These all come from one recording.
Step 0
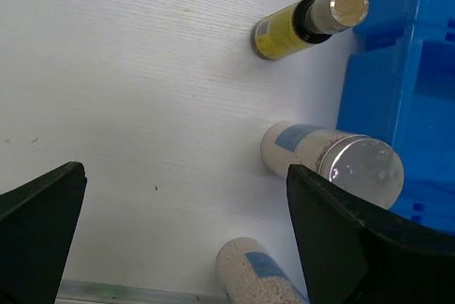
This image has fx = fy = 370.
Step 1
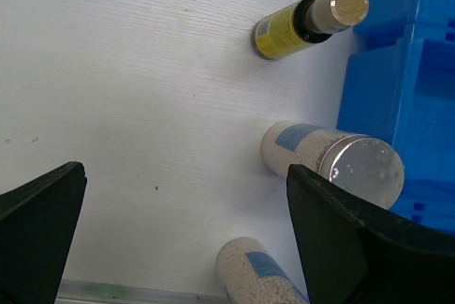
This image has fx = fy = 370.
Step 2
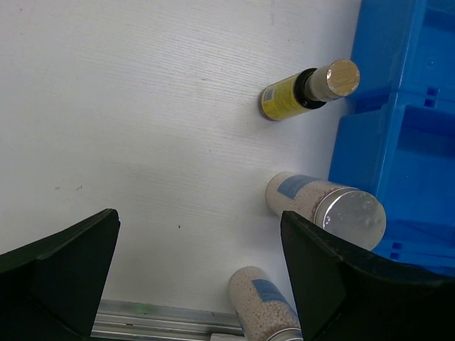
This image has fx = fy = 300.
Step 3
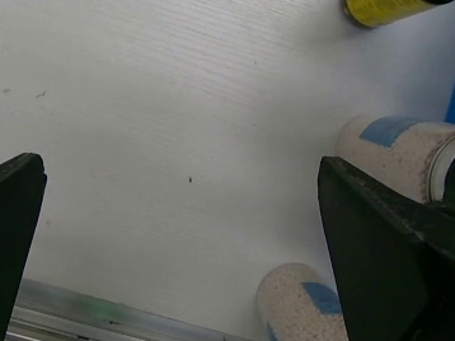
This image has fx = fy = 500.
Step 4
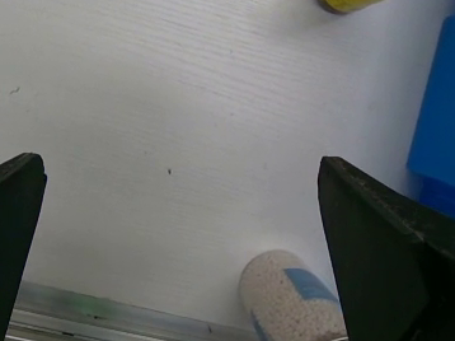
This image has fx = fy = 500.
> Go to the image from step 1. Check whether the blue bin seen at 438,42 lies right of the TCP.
yes
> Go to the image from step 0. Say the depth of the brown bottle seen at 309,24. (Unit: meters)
0.273 m
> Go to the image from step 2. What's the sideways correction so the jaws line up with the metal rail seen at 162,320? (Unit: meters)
left 0.058 m
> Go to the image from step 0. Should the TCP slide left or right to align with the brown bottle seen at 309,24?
right
